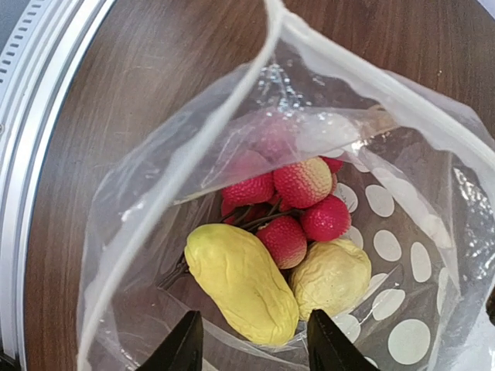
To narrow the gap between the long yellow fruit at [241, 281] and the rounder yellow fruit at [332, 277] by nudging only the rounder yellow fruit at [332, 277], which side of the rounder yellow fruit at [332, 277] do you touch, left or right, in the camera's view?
right
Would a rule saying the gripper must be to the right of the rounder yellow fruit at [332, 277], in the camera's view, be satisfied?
no
